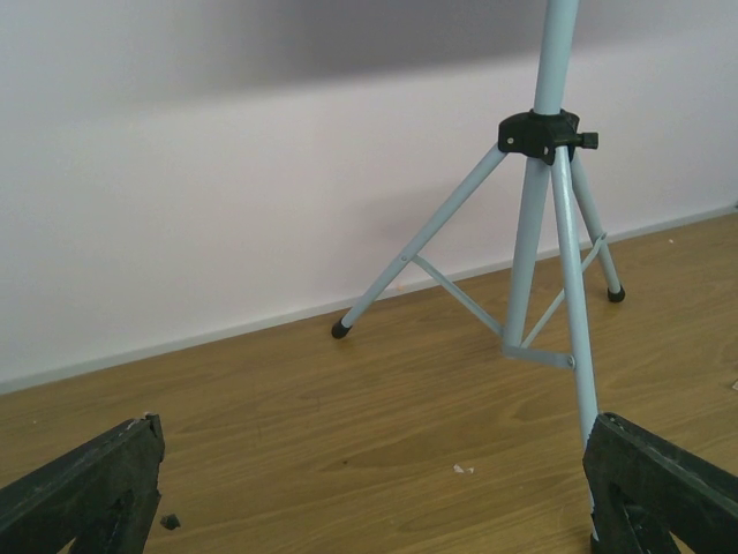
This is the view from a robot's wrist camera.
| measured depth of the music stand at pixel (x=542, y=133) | 32 cm |
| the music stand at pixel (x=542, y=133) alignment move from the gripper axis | Right: 12 cm / up: 3 cm |
